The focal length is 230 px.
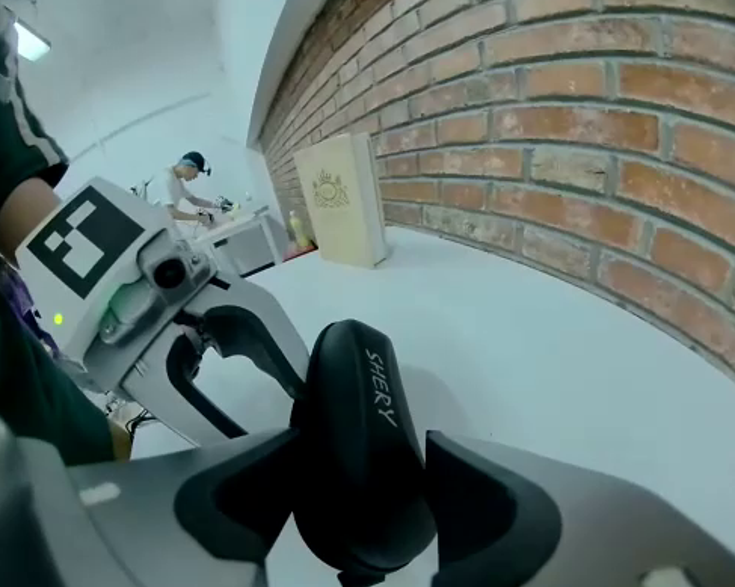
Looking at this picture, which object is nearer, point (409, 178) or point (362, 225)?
point (362, 225)

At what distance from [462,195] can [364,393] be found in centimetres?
43.0

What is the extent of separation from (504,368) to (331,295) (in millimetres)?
268

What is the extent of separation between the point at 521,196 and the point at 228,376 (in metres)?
0.488

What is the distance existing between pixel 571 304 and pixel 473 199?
0.247 m

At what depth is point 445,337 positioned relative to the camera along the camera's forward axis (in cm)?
24.2

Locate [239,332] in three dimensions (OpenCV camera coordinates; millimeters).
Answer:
(-92, 26, 149)

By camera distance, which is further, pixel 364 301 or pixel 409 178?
pixel 409 178

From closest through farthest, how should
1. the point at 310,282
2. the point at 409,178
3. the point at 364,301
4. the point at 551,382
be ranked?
the point at 551,382, the point at 364,301, the point at 310,282, the point at 409,178

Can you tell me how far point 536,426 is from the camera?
13.6 cm

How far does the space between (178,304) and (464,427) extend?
0.217m

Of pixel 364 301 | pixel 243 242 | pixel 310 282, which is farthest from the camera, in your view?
pixel 243 242

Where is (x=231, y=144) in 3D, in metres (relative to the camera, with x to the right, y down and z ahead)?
(-1.413, -1.615, 2.024)

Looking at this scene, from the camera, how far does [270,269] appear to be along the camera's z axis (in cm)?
53.6

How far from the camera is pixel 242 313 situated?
133mm

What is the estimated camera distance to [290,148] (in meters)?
1.227

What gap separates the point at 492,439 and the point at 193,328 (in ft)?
0.735

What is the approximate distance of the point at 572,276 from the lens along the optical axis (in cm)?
27.2

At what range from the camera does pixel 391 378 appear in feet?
0.350

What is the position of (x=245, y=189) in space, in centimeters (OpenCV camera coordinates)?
(-134.5, -118.5, 229.9)

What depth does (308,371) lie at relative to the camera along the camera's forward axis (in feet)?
0.429

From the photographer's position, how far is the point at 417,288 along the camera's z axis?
33.7 cm

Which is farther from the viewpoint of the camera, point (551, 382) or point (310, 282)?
point (310, 282)
